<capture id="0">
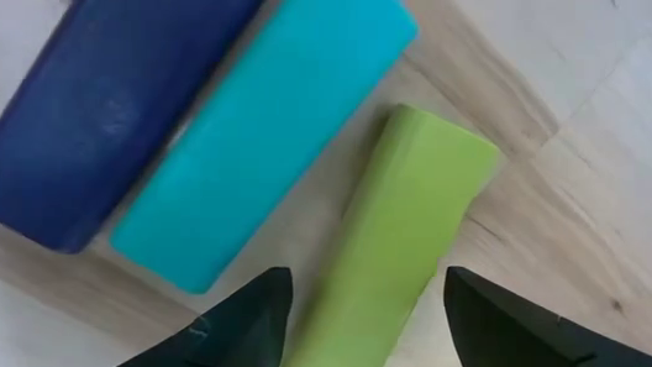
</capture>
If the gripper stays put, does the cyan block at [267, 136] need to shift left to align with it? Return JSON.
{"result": false}
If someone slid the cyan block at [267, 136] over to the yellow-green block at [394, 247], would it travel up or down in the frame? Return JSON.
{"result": "down"}
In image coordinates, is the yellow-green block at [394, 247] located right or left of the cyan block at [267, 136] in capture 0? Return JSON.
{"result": "right"}
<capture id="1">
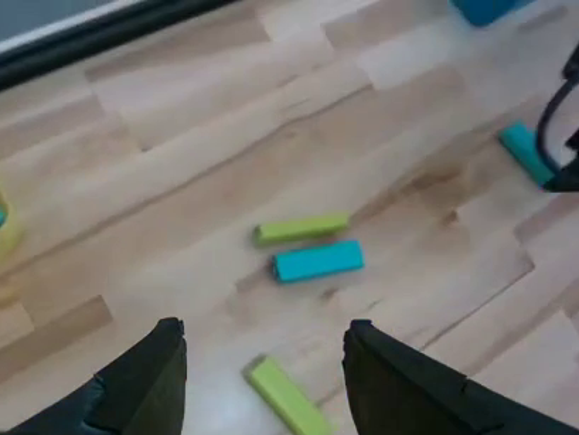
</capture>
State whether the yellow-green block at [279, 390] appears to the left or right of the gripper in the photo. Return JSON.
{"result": "right"}
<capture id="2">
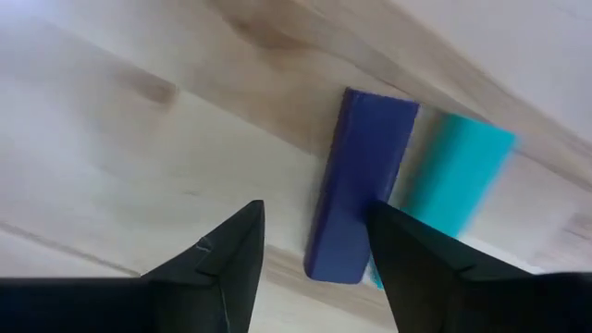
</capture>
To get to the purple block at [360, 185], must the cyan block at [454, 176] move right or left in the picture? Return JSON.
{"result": "left"}
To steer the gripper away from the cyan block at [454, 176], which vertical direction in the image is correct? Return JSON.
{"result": "down"}
